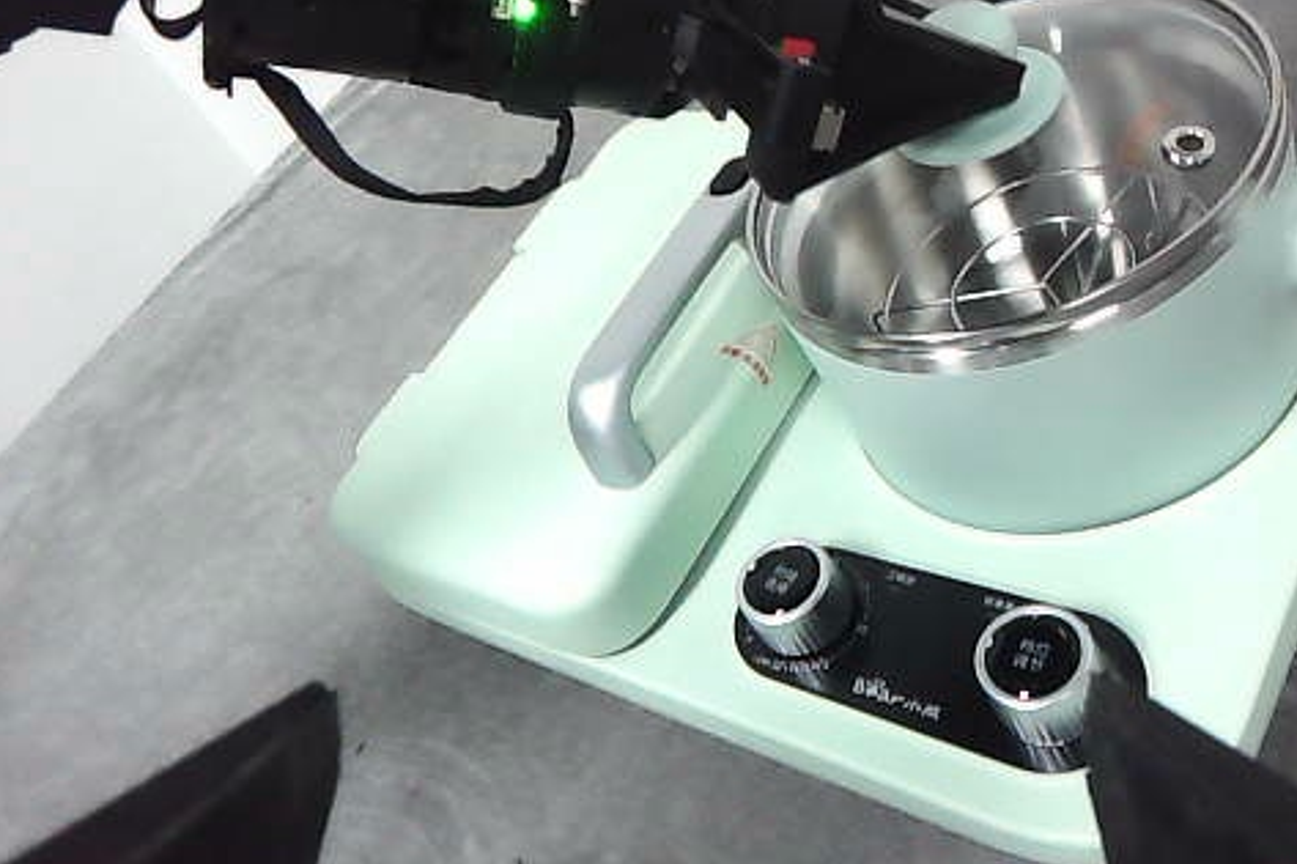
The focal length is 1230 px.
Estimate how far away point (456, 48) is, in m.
0.30
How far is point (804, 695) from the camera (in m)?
0.38
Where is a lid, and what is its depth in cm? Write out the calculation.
Location: (903, 256)
Edges: (840, 351), (1241, 14)
Apparent size = √((1241 − 840)² + (351 − 14)²) = 524 px
Actual size ≈ 15.0 cm
Depth = focal length × actual size / apparent size = 1230 × 15.0 / 524 = 35.2 cm
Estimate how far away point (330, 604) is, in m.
0.60
